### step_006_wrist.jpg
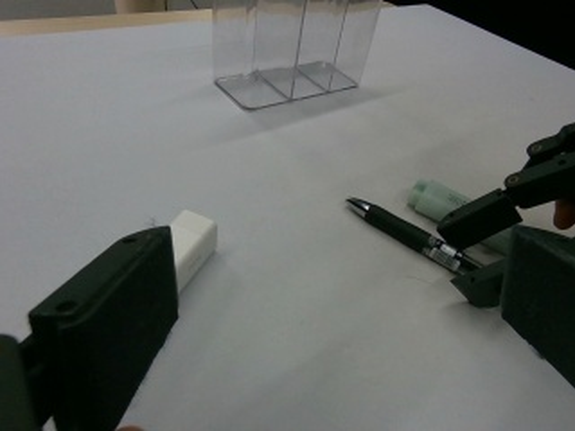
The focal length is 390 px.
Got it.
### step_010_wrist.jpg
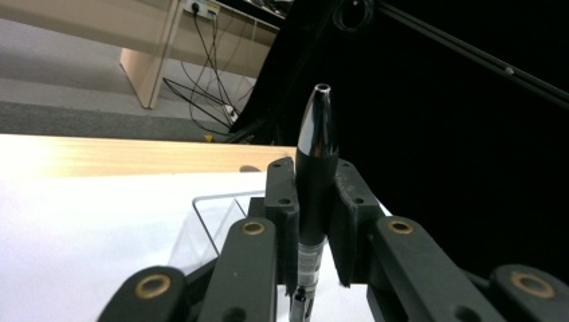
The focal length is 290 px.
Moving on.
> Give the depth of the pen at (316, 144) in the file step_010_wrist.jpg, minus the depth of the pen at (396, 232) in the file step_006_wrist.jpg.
-13.9cm
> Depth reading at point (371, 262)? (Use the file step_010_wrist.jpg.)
7.6cm
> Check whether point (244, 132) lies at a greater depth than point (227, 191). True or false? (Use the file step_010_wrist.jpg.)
true
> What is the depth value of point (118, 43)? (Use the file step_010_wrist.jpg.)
141.0cm
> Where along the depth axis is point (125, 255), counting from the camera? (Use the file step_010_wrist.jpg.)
26.9cm
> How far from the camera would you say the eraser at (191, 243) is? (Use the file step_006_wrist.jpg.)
18.0cm
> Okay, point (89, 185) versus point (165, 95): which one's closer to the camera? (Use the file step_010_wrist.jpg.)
point (89, 185)
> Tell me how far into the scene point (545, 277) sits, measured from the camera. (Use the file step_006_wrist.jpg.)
7.7cm
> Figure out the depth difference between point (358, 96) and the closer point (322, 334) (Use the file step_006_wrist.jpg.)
18.0cm
